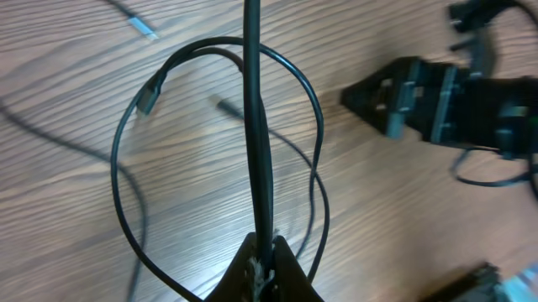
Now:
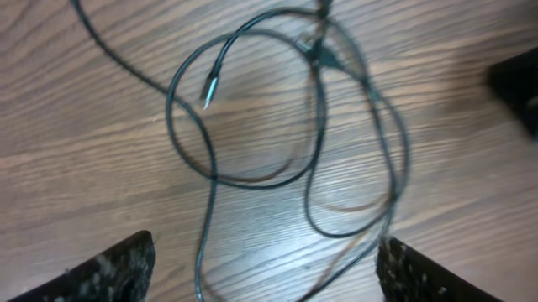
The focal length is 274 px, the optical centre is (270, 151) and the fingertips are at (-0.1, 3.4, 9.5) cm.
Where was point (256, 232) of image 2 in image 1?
[168, 271]
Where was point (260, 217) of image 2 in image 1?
[169, 256]
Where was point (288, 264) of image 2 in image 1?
[202, 295]
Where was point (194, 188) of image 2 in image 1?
[99, 240]
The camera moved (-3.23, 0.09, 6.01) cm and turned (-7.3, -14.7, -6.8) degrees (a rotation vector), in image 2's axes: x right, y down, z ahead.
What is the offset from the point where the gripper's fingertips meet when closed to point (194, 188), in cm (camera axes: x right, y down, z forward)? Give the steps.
Match in image 1: (99, 240)
Lens distortion: small, but there's too little parallax to triangulate reliably
Depth by eye ≈ 27.6 cm
Right of the camera = (x − centre x) × depth / focal length = (194 − 270) × 27.6 / 274 = -7.7 cm
Down from the camera = (y − centre y) × depth / focal length = (188 − 151) × 27.6 / 274 = 3.7 cm
Offset = (right, down, depth) − fingertips = (-7.7, 3.7, 27.6) − (-0.1, 3.4, 9.5) = (-7.6, 0.3, 18.1) cm
Between the fingers? no
